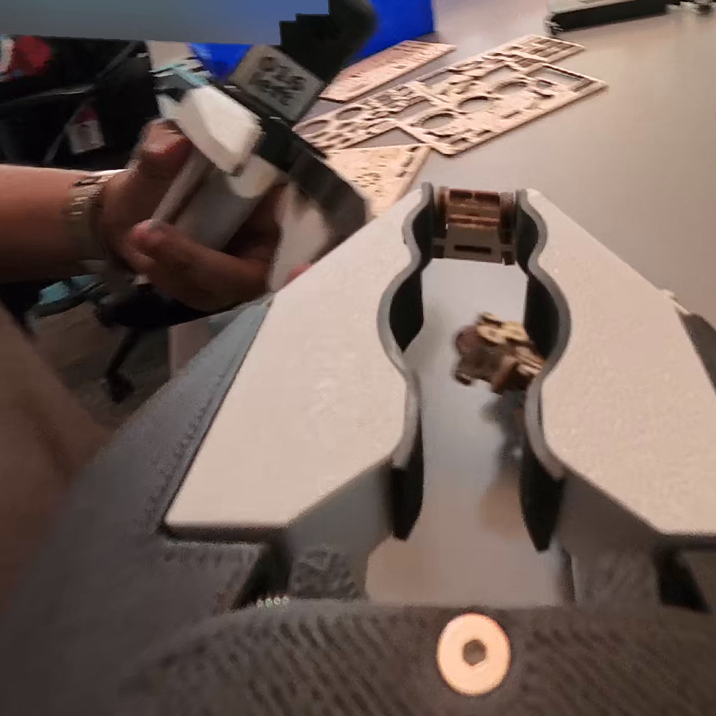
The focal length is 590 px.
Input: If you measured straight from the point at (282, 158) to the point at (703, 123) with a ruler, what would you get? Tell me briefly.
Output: About 11.7 in apart.
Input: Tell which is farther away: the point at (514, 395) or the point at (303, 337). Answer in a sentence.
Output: The point at (514, 395) lies farther out.
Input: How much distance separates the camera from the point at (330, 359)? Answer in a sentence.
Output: The camera is 3.5 in from the point at (330, 359).
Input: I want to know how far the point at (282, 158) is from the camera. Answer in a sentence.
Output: The depth is 11.0 in.
